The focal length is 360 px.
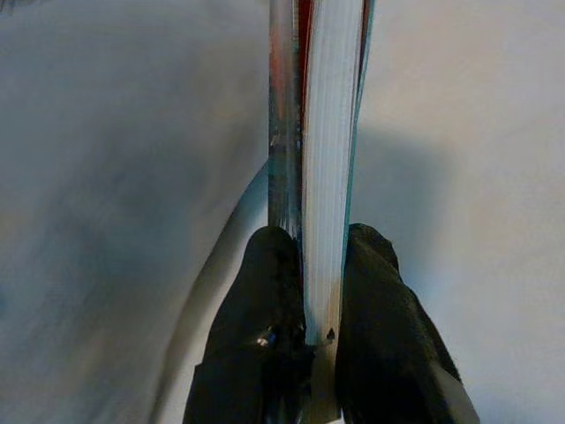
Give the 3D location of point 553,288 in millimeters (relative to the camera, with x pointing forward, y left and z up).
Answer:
(197, -151, -44)

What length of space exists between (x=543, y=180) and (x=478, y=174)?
0.04m

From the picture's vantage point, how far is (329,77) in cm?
6.2

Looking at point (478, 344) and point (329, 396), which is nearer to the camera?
point (329, 396)

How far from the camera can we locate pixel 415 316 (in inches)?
2.39

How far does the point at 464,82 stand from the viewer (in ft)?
1.03

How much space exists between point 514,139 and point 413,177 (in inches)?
3.00

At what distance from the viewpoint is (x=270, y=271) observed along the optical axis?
67mm

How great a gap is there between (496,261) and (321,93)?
205mm

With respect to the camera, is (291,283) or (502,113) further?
(502,113)

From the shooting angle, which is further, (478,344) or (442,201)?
(442,201)

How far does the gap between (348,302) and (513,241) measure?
203 mm

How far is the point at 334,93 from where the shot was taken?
0.06 m

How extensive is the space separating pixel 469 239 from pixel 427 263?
0.03 metres

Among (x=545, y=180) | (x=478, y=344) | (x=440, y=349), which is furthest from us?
(x=545, y=180)

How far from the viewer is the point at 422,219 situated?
25.1 cm

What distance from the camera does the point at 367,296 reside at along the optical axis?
2.47 inches

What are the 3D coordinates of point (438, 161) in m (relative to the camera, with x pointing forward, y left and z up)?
(0.275, -0.121, 0.037)

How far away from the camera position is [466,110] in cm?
29.4

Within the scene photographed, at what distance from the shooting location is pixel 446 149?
0.28 meters

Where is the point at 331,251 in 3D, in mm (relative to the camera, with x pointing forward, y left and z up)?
(66, -9, -8)

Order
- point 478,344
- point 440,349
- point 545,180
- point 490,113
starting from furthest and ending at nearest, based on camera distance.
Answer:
point 490,113
point 545,180
point 478,344
point 440,349
